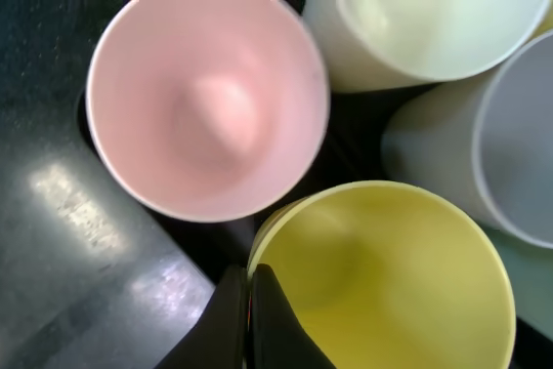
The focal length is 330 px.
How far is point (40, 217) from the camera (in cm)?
18.6
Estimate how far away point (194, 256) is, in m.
0.19
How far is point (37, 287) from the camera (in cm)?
18.8
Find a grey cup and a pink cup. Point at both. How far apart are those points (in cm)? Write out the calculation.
Grey cup: at (524, 145), depth ≈ 14.7 cm
Pink cup: at (208, 107), depth ≈ 15.9 cm
Offset across the image ≈ 14.4 cm
Depth offset = 15.9 − 14.7 = 1.2 cm
Distance = √(offset across the image² + depth offset²) = √(14.4² + 1.2²) = 14.4 cm
